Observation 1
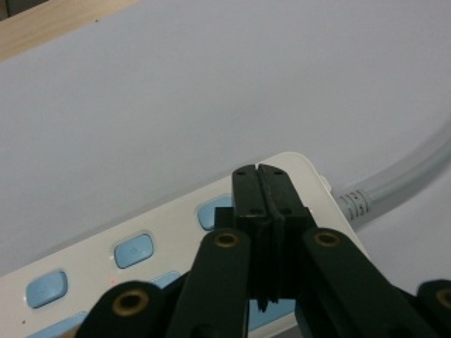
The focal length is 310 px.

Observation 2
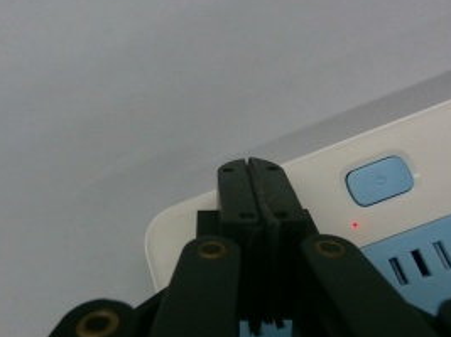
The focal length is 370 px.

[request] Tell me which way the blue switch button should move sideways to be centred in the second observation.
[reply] left
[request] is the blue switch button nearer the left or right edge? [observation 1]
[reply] left
